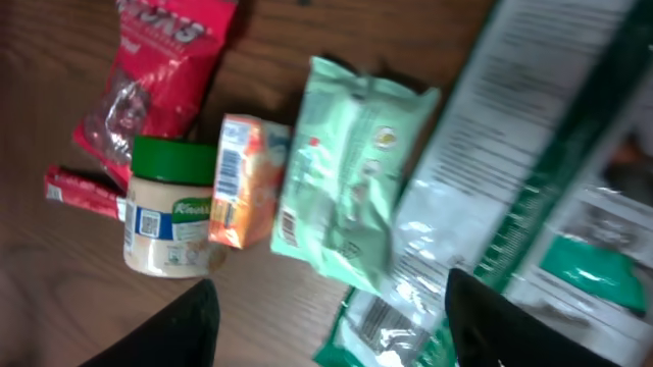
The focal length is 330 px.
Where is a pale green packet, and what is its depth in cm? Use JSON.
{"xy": [363, 115], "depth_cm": 18.7}
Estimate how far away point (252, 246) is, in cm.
24.6
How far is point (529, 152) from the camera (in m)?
0.166
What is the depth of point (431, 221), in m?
0.187
